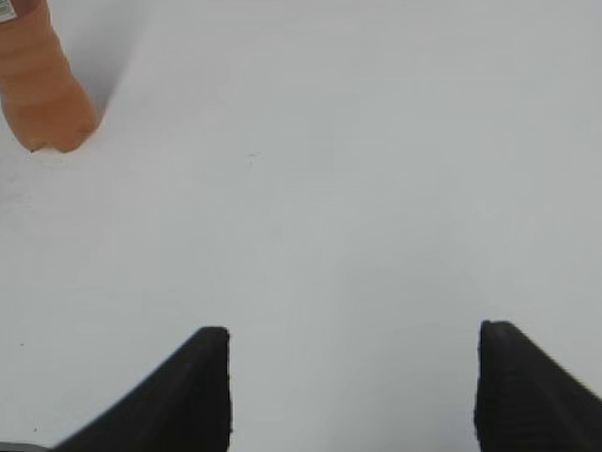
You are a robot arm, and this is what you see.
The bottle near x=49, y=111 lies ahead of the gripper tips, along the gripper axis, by 33 cm.
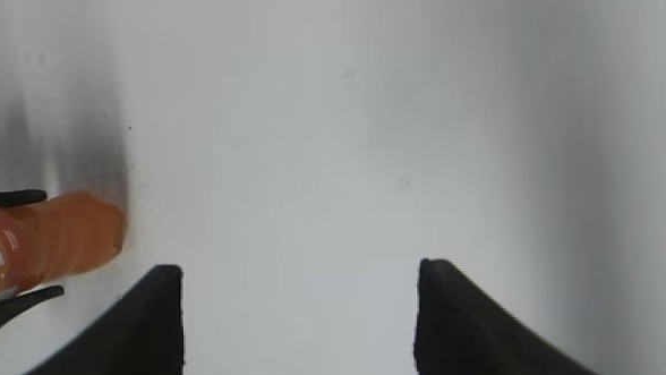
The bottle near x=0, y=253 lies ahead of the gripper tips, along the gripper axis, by 17 cm.
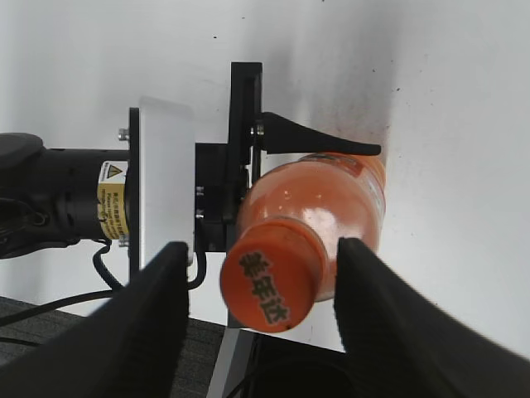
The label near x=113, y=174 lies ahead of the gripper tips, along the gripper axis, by 11 cm.
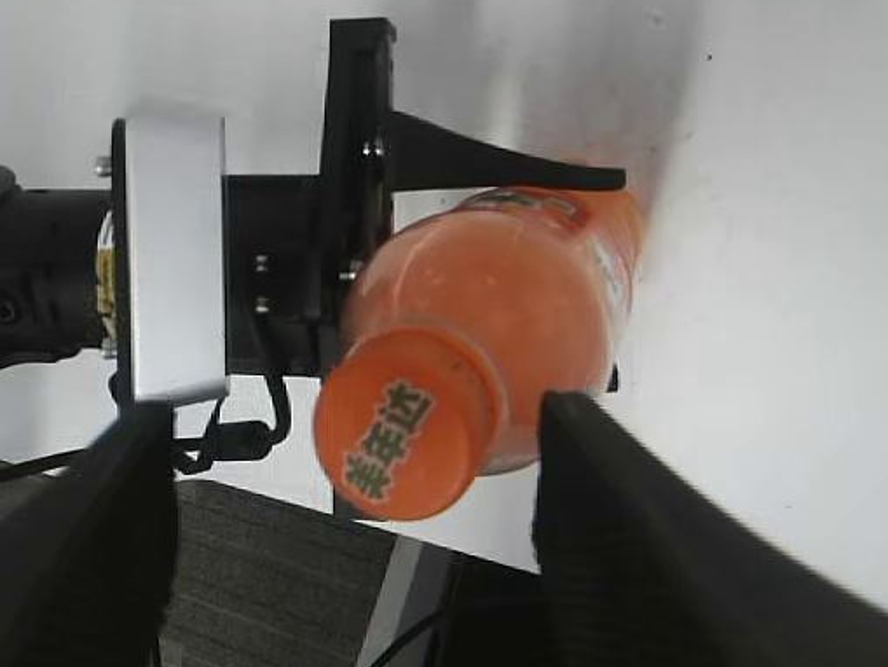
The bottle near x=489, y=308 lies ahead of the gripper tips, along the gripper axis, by 5 cm.
